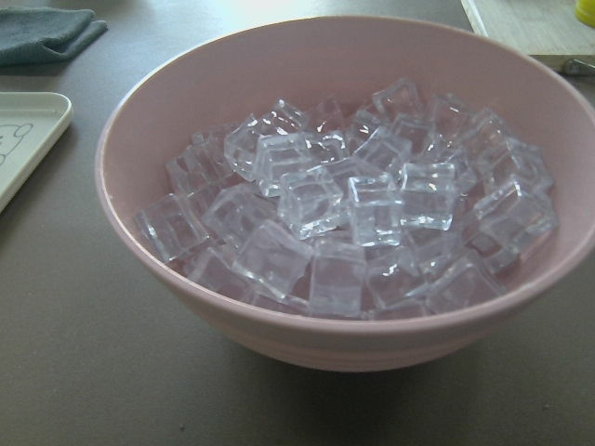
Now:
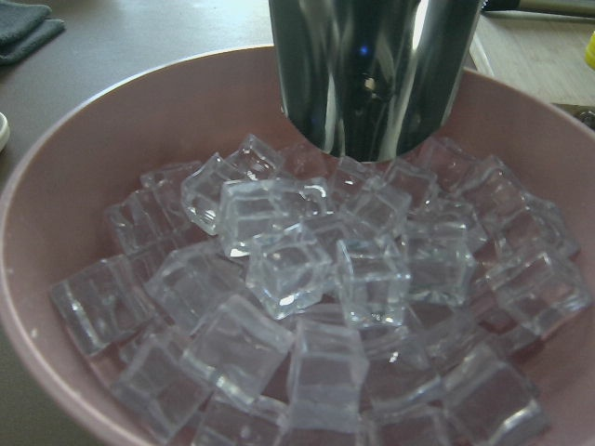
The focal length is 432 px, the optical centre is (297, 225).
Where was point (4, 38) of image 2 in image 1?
[59, 38]
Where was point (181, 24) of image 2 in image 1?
[207, 16]
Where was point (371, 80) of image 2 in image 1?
moved
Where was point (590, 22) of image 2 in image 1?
out of view
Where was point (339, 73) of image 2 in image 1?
moved
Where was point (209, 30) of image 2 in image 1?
[231, 19]
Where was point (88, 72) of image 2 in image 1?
[131, 62]
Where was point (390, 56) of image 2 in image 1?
moved
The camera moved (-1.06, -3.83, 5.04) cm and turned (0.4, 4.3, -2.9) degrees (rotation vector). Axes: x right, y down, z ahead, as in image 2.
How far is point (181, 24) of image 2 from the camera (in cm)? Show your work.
Same point in image 1: (207, 16)
Lens distortion: small
Corrected for the turn = (207, 16) rotated by (-0.4, -4.3, 2.9) degrees = (184, 11)
Disparity in y = 11 − 24 = -13 px
Pixels from centre = 11 − 225 = -214 px
Depth = (focal length × move down − pixels from centre × move ahead) ÷ disparity = (432 × (-3.83) − (-214) × 5.04) ÷ (-13) = (-1654.56 − (-1078.56)) ÷ (-13) = -576 ÷ (-13) = 44.3 cm
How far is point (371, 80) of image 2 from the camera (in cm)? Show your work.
Same point in image 1: it moved, so can't triangulate
Depth ≈ 16.9 cm
